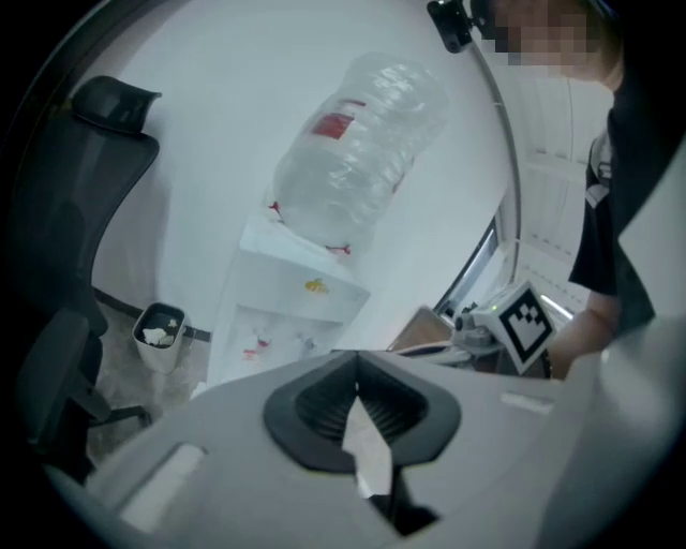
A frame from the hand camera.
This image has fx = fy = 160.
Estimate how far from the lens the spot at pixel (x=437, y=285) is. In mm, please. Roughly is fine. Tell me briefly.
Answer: The spot at pixel (x=437, y=285) sits 1466 mm from the camera.
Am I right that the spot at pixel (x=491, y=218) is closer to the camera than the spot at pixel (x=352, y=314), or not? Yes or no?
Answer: no
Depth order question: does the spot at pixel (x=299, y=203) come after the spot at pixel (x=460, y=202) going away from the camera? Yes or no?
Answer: no
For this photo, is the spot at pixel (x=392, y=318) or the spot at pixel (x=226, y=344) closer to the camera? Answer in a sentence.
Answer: In the depth comparison of the spot at pixel (x=392, y=318) and the spot at pixel (x=226, y=344), the closer one is the spot at pixel (x=226, y=344).
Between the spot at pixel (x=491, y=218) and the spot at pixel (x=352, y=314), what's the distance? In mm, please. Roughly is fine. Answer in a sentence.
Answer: As the crow flies, the spot at pixel (x=491, y=218) to the spot at pixel (x=352, y=314) is 2135 mm.
